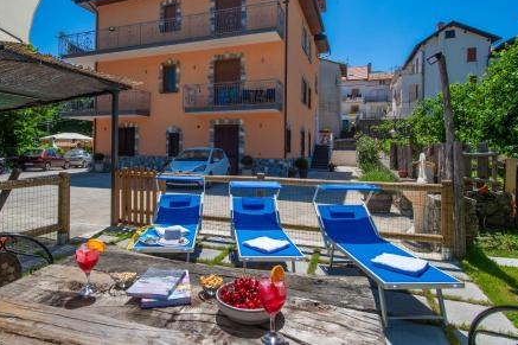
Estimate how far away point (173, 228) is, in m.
3.694
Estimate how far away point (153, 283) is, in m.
2.139
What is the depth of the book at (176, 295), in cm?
198.3
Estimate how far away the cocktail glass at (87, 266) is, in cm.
219.1
